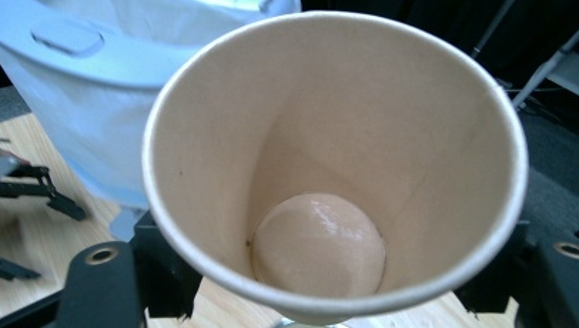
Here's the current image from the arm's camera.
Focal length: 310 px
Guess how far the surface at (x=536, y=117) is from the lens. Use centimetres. 179.0 centimetres
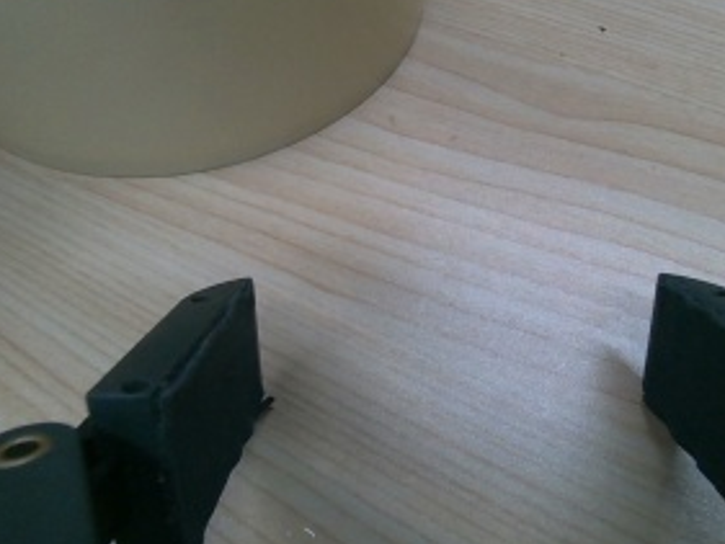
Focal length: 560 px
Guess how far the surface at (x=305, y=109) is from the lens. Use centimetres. 13.0 centimetres
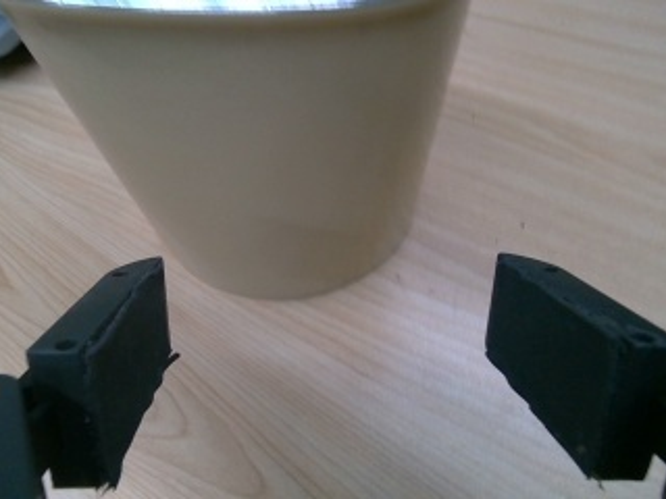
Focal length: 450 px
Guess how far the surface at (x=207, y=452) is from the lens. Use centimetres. 16.3 centimetres
